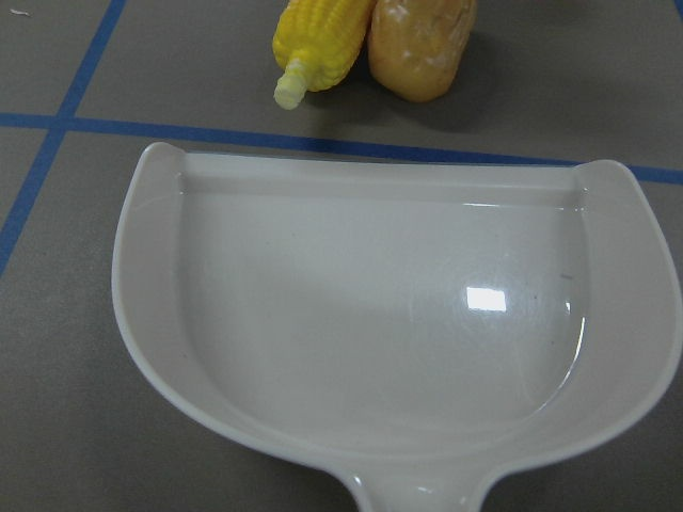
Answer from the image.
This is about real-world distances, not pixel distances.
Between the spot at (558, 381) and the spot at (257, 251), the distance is 153 mm.
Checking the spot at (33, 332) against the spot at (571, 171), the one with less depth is the spot at (33, 332).
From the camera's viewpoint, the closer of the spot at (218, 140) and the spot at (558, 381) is the spot at (558, 381).
